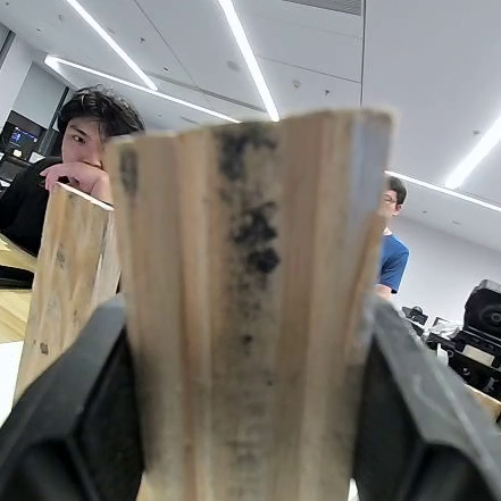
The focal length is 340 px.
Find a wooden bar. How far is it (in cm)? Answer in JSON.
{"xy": [248, 222], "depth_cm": 5.6}
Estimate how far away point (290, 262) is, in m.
0.058
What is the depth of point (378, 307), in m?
0.070
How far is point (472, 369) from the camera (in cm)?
26.5
